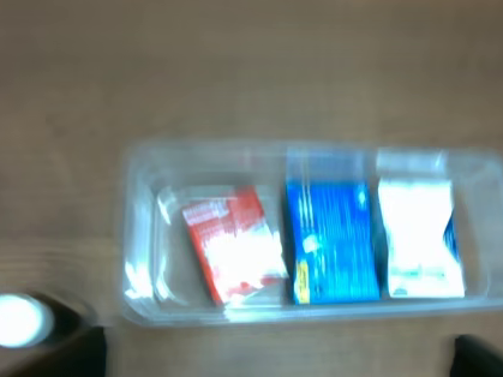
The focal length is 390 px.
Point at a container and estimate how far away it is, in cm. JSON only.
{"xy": [181, 173], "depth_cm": 39.1}
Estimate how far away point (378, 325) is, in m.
0.389
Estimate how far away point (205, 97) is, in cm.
41.5
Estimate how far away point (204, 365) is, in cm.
35.2
